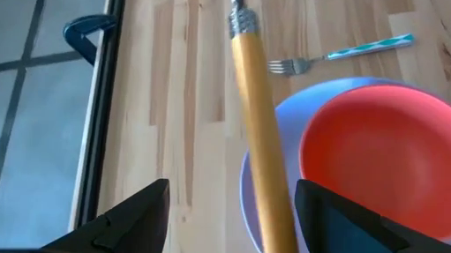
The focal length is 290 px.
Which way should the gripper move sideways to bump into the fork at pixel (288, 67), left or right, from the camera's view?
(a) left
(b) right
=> (b) right
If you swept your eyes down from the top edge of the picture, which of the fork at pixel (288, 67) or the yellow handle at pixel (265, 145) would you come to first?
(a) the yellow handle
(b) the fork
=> (b) the fork
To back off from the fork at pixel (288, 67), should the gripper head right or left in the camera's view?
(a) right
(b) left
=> (b) left
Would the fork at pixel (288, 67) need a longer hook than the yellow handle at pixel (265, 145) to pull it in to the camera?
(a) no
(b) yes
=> (b) yes
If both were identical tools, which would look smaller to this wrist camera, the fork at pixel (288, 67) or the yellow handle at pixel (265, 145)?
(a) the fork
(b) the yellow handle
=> (a) the fork
